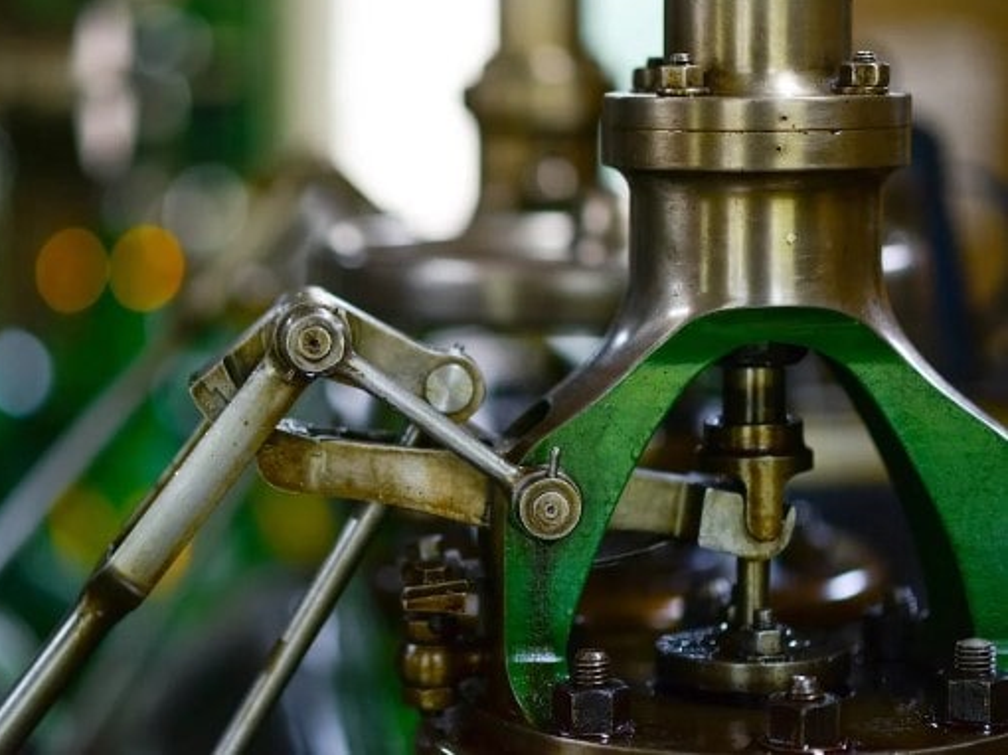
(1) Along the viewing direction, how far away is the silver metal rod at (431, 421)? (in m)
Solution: It's 1.252 m away.
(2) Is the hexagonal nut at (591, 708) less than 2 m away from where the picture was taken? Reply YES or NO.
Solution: YES.
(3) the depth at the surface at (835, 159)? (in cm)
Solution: I'd say 124.1 cm.
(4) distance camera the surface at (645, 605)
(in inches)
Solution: Around 54.7 in.
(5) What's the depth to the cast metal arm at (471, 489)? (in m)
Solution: Looks like 1.269 m.
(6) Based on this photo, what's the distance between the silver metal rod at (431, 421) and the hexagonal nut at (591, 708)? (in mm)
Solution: The distance is about 110 mm.
